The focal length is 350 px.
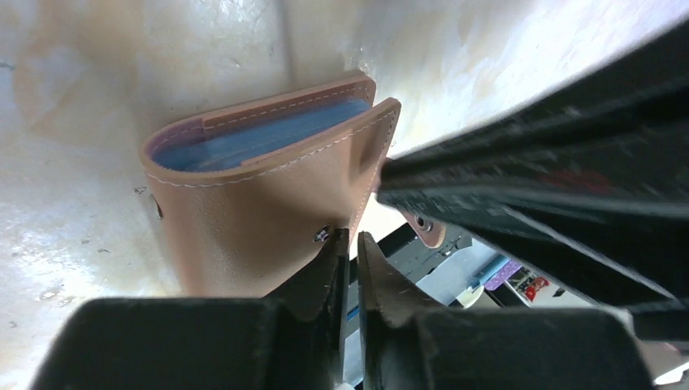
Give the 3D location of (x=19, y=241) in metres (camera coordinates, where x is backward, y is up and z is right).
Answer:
(-0.081, -0.011, -0.077)

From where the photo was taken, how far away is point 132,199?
0.092 meters

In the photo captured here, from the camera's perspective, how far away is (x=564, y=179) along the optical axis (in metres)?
0.070

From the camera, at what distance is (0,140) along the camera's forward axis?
0.215 feet

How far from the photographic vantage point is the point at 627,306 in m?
0.095

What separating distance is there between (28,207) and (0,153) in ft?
0.050

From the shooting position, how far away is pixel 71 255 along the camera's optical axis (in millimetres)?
92

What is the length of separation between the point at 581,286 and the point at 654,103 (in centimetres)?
5.9

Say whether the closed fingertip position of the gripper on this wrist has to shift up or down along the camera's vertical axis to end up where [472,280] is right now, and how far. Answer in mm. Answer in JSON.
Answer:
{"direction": "down", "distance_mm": 151}

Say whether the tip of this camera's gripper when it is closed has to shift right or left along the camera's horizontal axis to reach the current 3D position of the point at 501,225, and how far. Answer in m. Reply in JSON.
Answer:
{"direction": "right", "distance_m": 0.046}

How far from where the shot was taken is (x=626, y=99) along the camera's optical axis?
6.7 centimetres

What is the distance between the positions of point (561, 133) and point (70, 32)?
9.7 cm

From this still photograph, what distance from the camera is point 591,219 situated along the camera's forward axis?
0.284ft

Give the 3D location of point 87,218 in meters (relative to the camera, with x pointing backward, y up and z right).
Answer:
(-0.088, -0.006, -0.067)

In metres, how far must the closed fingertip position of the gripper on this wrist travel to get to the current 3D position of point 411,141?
0.056

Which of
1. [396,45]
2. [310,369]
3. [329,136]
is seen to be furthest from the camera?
[396,45]

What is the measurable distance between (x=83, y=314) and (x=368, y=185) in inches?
4.07

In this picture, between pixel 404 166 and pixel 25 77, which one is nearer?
pixel 25 77

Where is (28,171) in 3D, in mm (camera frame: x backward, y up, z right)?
(-72, 5, -67)

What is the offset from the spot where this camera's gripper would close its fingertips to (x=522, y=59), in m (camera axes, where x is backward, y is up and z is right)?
(-0.035, 0.091, 0.091)

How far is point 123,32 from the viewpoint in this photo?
0.066 metres

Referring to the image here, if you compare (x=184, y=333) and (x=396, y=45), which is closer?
(x=184, y=333)

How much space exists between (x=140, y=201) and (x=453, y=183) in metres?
0.084

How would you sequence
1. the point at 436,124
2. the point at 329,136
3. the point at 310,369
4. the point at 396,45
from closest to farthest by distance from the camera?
the point at 310,369, the point at 329,136, the point at 396,45, the point at 436,124

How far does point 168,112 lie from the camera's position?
0.270ft

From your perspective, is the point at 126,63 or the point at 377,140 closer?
the point at 126,63

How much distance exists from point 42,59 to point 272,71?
1.85 inches
